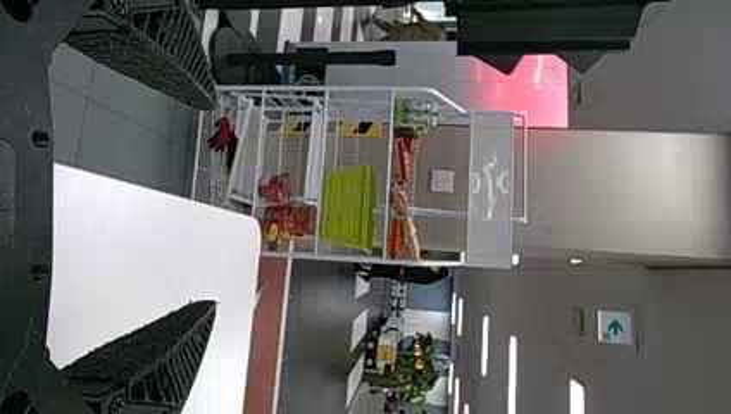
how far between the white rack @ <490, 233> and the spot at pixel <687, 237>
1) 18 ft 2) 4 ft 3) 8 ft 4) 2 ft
2) 4 ft
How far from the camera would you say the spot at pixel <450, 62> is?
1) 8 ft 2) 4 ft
1) 8 ft
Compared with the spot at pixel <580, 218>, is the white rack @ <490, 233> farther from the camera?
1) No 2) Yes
1) No
